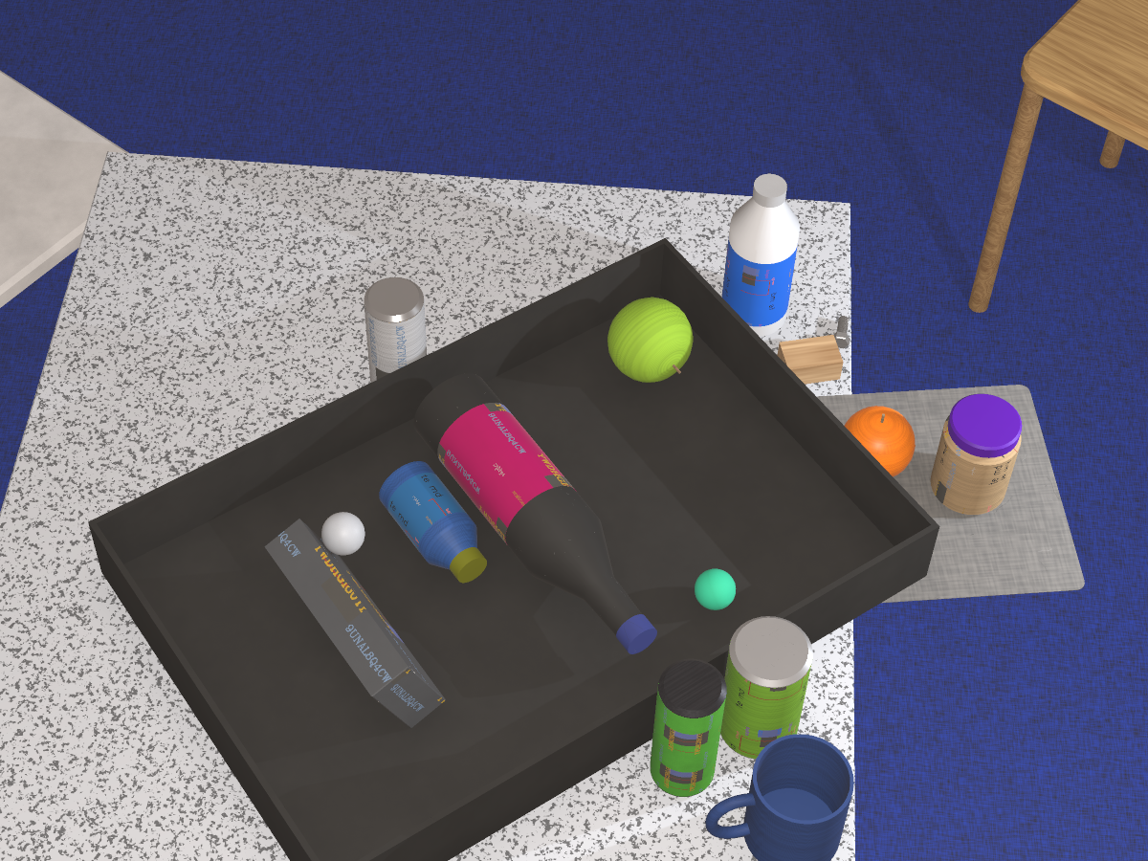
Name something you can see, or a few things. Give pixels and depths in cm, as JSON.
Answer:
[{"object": "block", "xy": [812, 359], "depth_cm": 199.2}, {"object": "can", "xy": [687, 727], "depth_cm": 164.3}]

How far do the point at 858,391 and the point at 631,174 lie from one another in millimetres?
521

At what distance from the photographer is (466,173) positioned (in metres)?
3.227

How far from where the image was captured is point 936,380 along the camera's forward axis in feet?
9.835

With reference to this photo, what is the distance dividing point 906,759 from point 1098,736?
246 mm

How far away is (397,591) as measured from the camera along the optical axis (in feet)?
6.062

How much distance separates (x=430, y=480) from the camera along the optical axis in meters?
1.859

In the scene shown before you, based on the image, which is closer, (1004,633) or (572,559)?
(572,559)

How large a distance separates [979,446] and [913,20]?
1.773 metres

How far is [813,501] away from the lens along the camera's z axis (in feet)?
6.291

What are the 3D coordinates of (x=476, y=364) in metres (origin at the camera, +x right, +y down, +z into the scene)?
(-0.090, -0.060, 1.967)

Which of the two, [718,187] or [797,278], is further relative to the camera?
[718,187]

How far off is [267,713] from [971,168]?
1832 mm

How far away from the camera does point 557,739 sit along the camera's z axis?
1.761 m

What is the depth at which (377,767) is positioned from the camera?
1.741 m

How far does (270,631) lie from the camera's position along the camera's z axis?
5.970 feet

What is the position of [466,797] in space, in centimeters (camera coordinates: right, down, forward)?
(-8.3, 28.3, 164.6)

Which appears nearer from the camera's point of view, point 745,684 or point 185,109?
point 745,684
